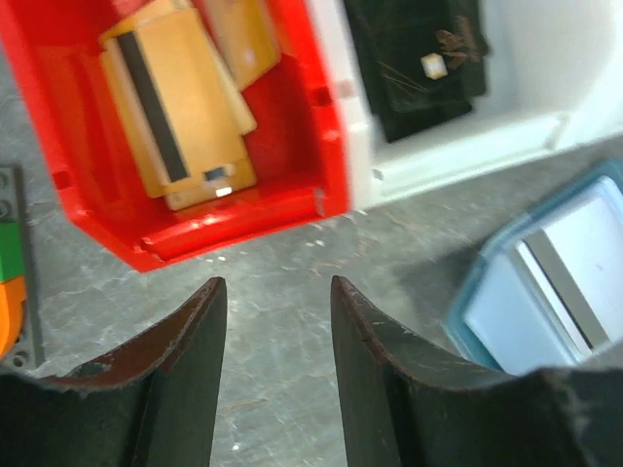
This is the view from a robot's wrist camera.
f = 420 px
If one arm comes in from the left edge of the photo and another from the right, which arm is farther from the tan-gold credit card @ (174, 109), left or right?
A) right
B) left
A) right
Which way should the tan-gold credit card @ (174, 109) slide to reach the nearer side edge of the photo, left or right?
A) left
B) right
A) left
